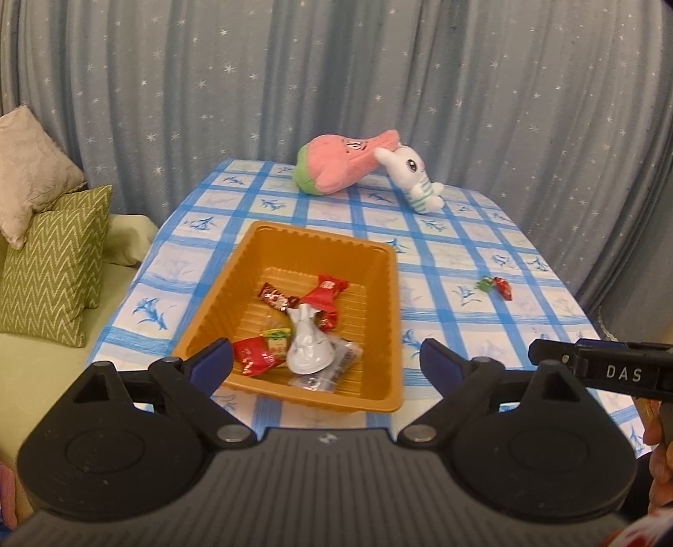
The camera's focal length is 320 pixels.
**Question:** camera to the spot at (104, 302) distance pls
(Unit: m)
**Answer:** 0.760 meters

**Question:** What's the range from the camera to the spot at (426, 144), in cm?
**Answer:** 86.6 centimeters

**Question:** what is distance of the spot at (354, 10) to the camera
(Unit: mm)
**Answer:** 656 millimeters

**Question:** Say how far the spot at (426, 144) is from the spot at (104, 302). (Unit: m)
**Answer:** 1.078 meters

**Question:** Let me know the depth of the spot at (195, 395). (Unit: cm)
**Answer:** 7.3 centimeters

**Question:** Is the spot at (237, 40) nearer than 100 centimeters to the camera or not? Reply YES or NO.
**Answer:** YES

